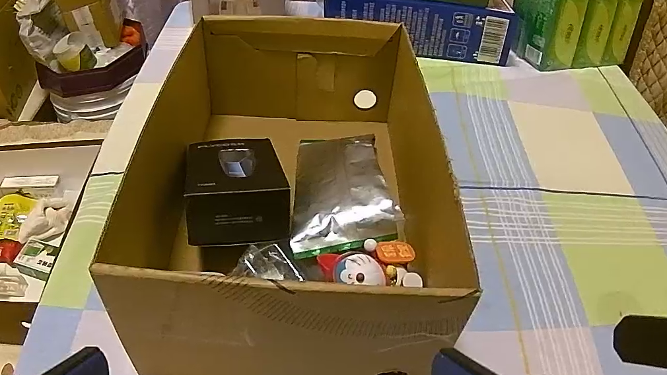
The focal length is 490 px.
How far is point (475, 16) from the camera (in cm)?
60.1
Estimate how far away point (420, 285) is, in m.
0.341
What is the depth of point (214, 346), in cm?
29.9
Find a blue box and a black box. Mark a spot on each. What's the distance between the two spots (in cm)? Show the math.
Blue box: at (443, 30), depth: about 62.5 cm
Black box: at (238, 194), depth: about 36.1 cm
Gap across the image: about 37.1 cm
Depth gap = 62.5 - 36.1 = 26.4 cm
Distance = sqrt(gap across the image^2 + depth gap^2) = sqrt(37.1^2 + 26.4^2) = 45.5 cm
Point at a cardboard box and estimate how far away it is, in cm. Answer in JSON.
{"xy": [282, 80], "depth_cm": 52.2}
